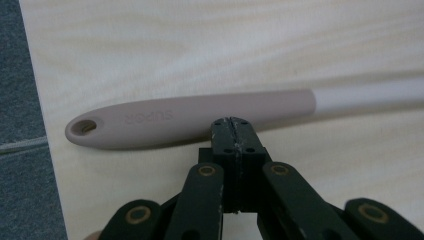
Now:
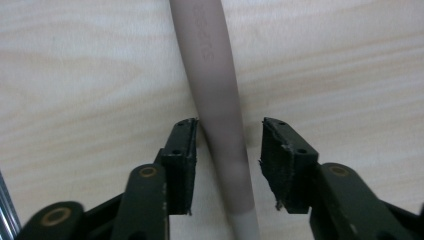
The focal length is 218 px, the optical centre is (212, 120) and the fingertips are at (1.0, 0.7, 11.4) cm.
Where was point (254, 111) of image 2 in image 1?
[284, 79]
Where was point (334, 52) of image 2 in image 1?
[343, 30]
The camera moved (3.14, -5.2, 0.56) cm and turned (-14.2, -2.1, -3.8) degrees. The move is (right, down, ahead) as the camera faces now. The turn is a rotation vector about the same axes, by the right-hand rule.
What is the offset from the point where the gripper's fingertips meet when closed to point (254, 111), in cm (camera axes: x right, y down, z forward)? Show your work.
Match in image 1: (284, 79)
Lens distortion: small
Corrected for the turn = (284, 79) rotated by (14.2, 2.1, 3.8) degrees = (304, 24)
Parallax in y = 24 - 111 = -87 px
Pixels from centre = 24 - 120 = -96 px
Depth = (focal length · move down - pixels from centre · move ahead) / parallax = (218 · (-5.2) - (-96) · 0.56) / (-87) = (-1133.6 - (-53.76)) / (-87) = -1079.84 / (-87) = 12.4 cm
Right of the camera = (x - centre x) · depth / focal length = (254 - 212) · 12.4 / 218 = 2.4 cm
Down from the camera = (y - centre y) · depth / focal length = (111 - 120) · 12.4 / 218 = -0.5 cm
From the fingertips = (right, down, depth) - fingertips = (2.4, -0.5, 12.4) - (1.0, 0.7, 11.4) = (1.4, -1.2, 1.0) cm
Would the fingertips close on that exact spot? maybe
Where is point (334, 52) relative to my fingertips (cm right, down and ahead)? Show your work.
Match in image 1: (343, 30)
Lens distortion: small
Corrected for the turn = (343, 30) rotated by (14.2, 2.1, 3.8) degrees = (383, -34)
Parallax in y = -34 - 52 = -86 px
Pixels from centre = -34 - 120 = -154 px
Depth = (focal length · move down - pixels from centre · move ahead) / parallax = (218 · (-5.2) - (-154) · 0.56) / (-86) = (-1133.6 - (-86.24)) / (-86) = -1047.36 / (-86) = 12.2 cm
Right of the camera = (x - centre x) · depth / focal length = (334 - 212) · 12.2 / 218 = 6.8 cm
Down from the camera = (y - centre y) · depth / focal length = (52 - 120) · 12.2 / 218 = -3.8 cm
From the fingertips = (right, down, depth) - fingertips = (6.8, -3.8, 12.2) - (1.0, 0.7, 11.4) = (5.8, -4.5, 0.8) cm
Would the fingertips close on that exact spot? no
